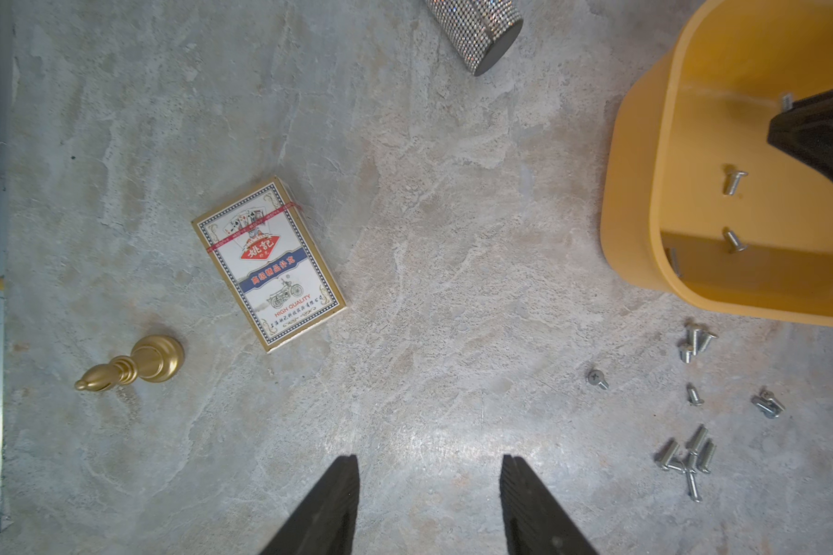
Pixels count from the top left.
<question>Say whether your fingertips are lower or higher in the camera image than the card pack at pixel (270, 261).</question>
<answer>Lower.</answer>
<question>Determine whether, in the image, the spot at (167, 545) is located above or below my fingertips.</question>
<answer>Below.</answer>
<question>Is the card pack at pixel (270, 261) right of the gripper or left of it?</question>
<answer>Left.</answer>
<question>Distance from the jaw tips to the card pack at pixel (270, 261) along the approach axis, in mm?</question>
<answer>114 mm.</answer>
